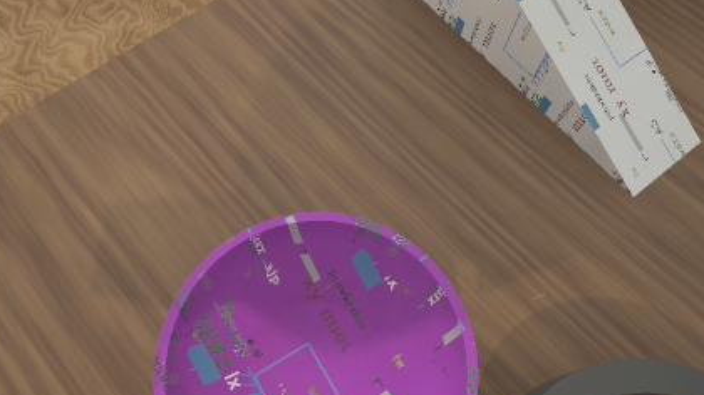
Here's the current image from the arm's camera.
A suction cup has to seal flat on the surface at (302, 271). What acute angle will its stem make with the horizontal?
53 degrees
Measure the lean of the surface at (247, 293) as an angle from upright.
51 degrees
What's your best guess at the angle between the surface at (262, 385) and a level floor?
0 degrees
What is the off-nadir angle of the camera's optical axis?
26 degrees
